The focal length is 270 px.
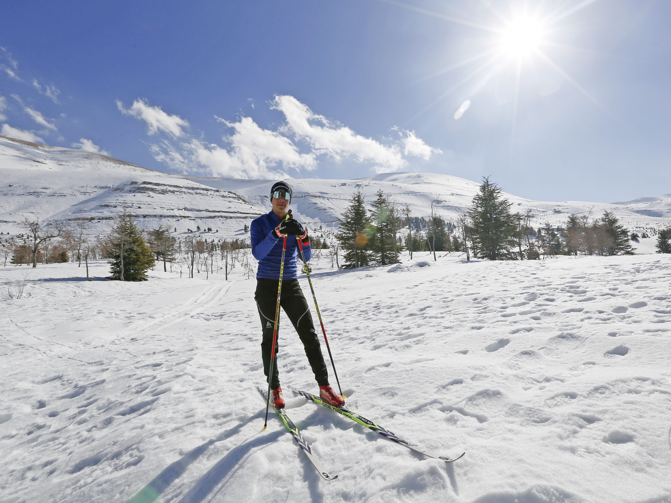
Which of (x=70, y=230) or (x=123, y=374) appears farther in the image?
(x=70, y=230)

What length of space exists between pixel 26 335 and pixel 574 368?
13122 mm

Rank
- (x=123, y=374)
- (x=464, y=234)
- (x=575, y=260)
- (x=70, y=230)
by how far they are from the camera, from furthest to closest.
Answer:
(x=464, y=234)
(x=70, y=230)
(x=575, y=260)
(x=123, y=374)

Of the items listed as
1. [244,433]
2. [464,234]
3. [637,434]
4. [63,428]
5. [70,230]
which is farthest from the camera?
[464,234]

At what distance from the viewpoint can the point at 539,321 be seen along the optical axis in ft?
14.8

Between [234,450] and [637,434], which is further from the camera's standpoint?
[234,450]

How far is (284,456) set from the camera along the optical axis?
7.36ft

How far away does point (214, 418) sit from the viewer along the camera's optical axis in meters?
3.00

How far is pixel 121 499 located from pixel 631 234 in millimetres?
105248

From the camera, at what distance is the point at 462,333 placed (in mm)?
4676

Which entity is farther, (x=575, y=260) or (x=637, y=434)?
(x=575, y=260)

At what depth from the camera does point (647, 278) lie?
237 inches

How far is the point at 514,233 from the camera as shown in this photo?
25513mm

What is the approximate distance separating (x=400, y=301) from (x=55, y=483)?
7445 mm

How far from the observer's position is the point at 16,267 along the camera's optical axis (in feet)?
93.1

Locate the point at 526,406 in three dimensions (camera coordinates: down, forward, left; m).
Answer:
(1.39, 2.34, -1.71)

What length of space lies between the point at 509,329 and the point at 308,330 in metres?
3.43

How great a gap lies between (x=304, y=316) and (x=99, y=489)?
6.64 feet

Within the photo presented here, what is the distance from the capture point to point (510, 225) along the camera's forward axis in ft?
84.1

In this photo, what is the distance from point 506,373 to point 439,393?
0.89 meters

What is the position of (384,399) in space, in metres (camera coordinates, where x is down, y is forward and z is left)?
(1.62, 2.95, -0.54)

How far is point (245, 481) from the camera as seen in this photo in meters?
2.00

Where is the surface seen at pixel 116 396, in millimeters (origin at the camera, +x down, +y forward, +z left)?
(2012, 3950, 3003)
